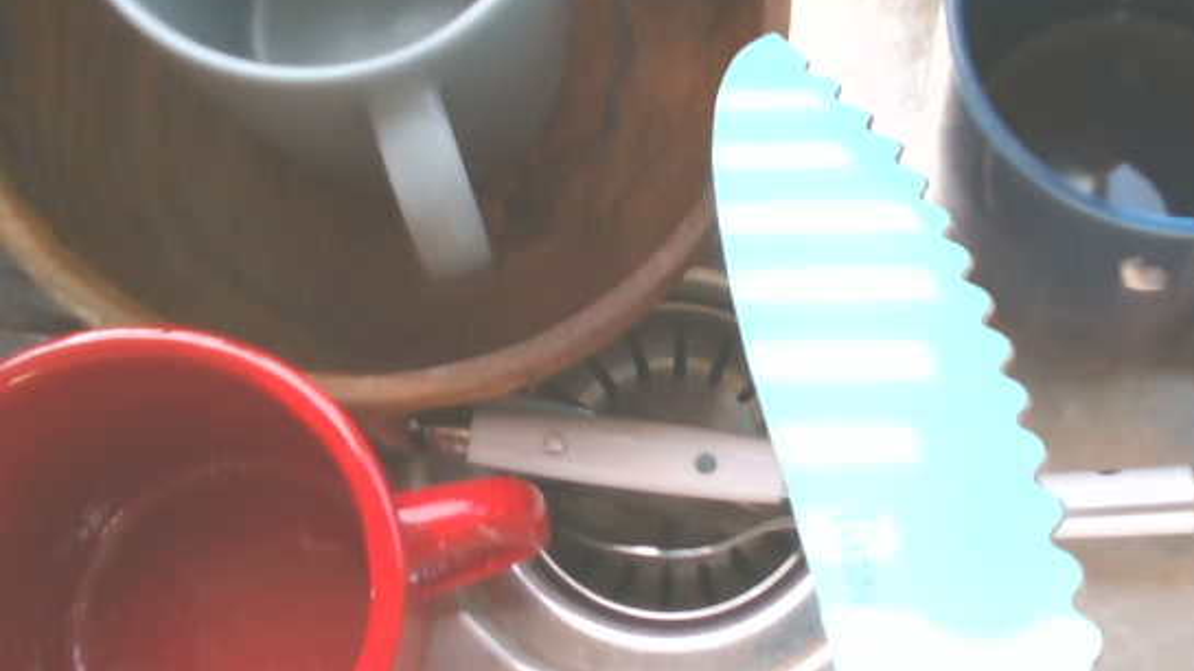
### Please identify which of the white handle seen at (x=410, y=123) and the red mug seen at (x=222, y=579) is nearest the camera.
white handle

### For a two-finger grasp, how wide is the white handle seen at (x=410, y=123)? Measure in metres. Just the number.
0.013

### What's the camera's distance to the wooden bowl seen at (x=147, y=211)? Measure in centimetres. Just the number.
29.7

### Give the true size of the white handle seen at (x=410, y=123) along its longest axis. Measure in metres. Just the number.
0.035

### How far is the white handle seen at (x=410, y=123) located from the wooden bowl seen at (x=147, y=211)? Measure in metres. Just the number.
0.095

